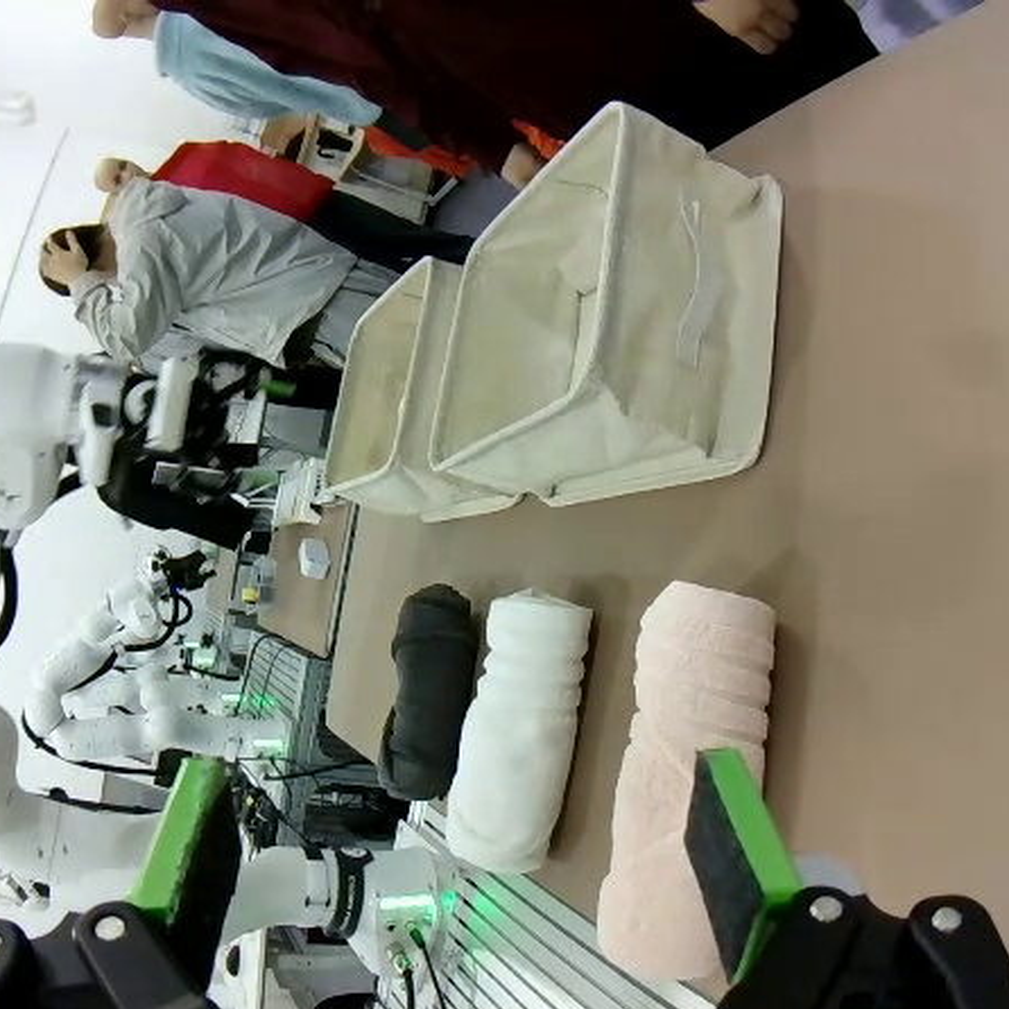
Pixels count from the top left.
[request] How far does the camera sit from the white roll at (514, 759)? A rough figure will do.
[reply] 58 cm
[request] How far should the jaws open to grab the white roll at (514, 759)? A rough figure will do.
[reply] 8 cm
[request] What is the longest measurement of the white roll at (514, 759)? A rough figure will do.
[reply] 21 cm
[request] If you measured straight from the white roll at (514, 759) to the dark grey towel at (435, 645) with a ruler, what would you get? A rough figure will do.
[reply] 21 cm
